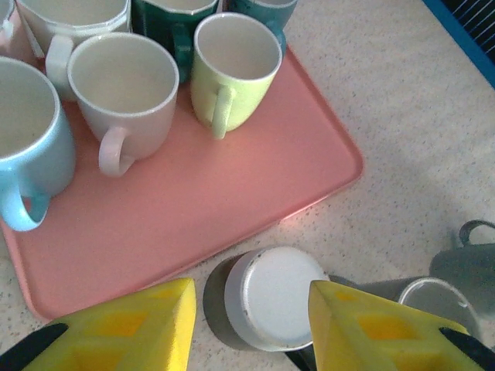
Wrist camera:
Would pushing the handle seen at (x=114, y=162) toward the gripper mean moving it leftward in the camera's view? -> no
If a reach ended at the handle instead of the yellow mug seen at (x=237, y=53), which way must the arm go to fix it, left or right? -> right
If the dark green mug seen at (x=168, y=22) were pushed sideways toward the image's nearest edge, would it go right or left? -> left
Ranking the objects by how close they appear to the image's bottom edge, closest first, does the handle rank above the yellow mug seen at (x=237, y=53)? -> yes
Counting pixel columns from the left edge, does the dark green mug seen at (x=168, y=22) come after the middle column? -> no
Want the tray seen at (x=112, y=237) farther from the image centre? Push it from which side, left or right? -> right
